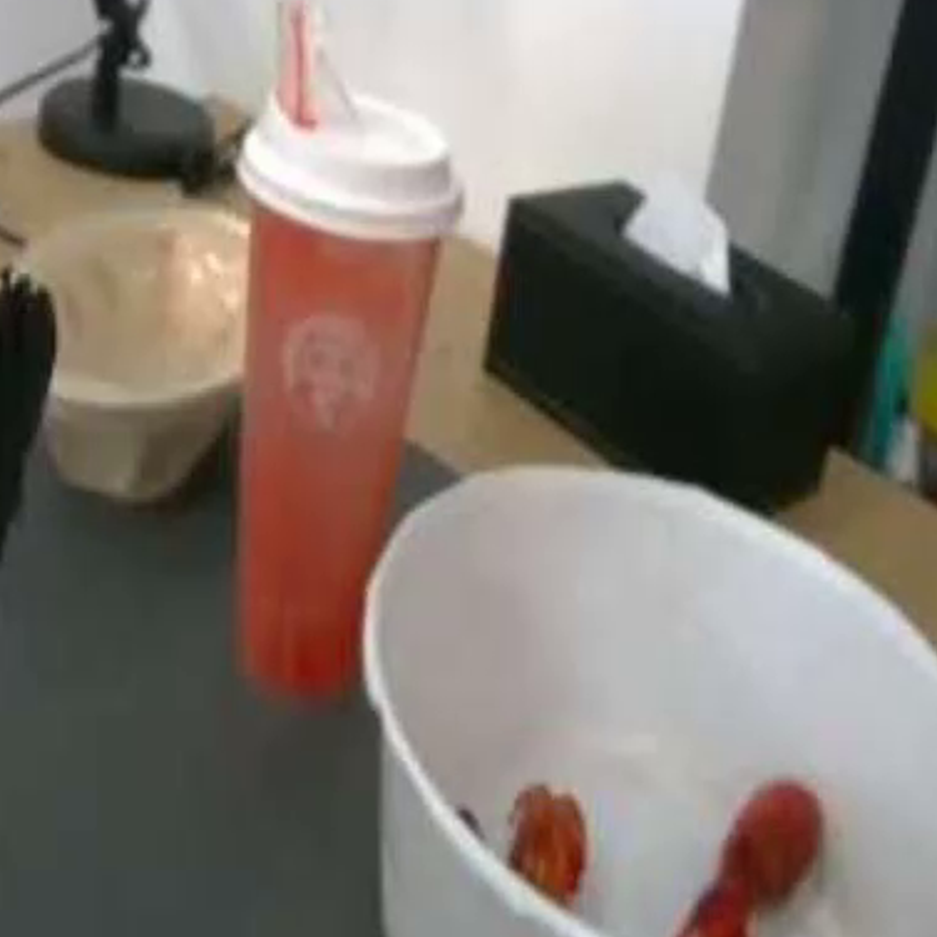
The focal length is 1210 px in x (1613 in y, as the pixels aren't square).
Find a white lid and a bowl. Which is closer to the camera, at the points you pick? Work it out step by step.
White lid: pixel (376, 175), depth ≈ 45.9 cm
Bowl: pixel (145, 287), depth ≈ 71.1 cm
Compare the depths: 45.9 < 71.1
Closer: white lid
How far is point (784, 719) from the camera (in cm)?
51.4
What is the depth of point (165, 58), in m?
1.283
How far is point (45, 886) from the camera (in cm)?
43.4
